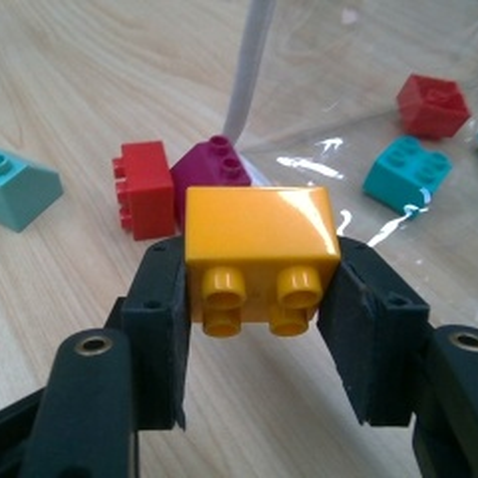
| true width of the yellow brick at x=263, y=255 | 31 mm |
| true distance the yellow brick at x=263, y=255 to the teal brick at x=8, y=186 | 135 mm |
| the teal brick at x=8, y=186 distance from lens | 179 mm |
